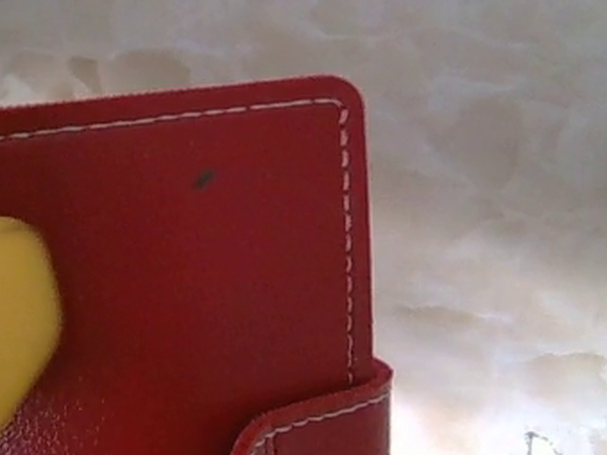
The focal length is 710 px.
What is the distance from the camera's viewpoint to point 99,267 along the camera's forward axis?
0.085 metres

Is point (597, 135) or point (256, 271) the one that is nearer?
point (256, 271)

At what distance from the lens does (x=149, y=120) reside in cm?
8.4

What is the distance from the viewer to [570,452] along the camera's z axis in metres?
0.202

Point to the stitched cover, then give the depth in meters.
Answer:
(176,253), 0.088 meters

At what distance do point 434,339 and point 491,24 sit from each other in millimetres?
90

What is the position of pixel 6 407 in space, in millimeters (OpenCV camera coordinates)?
(-31, 19, 70)

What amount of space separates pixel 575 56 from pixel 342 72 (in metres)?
0.063

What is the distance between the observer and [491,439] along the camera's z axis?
0.204 m

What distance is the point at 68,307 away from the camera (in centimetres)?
8.5

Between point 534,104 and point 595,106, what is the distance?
16 mm

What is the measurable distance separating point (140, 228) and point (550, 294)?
14.8 centimetres

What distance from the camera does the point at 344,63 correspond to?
0.209 m

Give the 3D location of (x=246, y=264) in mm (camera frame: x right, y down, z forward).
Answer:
(-8, 5, 92)

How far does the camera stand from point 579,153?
203 millimetres

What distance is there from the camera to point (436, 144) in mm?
206

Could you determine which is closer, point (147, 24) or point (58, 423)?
point (58, 423)
